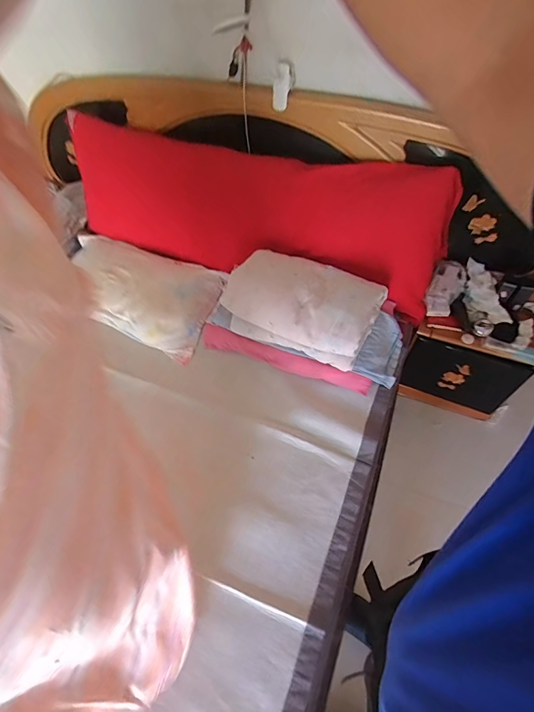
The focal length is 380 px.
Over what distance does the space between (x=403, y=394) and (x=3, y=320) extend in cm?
153.6

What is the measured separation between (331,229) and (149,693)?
1.472m

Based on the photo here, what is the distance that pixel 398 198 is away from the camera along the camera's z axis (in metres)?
1.238

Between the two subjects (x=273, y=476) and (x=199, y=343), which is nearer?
(x=273, y=476)

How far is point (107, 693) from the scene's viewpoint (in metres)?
0.762

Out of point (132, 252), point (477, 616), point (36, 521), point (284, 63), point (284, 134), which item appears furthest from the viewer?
point (132, 252)

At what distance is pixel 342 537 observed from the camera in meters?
1.018

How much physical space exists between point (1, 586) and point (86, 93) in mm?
1731

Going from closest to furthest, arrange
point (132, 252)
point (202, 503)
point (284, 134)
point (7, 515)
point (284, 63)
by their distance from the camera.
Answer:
point (7, 515), point (202, 503), point (284, 63), point (284, 134), point (132, 252)

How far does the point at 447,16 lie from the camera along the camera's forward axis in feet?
0.811

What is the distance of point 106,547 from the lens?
59.8cm

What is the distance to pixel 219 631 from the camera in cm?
89.5

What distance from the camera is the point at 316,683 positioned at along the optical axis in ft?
2.773

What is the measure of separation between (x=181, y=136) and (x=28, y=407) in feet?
5.212

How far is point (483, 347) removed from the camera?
131.0 cm

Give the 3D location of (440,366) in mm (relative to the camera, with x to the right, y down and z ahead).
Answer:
(667, 44, 1466)

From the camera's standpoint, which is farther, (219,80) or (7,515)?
(219,80)

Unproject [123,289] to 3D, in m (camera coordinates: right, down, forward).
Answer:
(-0.560, -0.255, 1.491)

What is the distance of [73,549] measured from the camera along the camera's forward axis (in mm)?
527

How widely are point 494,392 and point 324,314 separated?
792mm

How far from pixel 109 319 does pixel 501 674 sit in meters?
1.460

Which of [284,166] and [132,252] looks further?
[132,252]

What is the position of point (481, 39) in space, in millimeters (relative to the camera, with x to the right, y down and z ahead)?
(134, -196, 249)
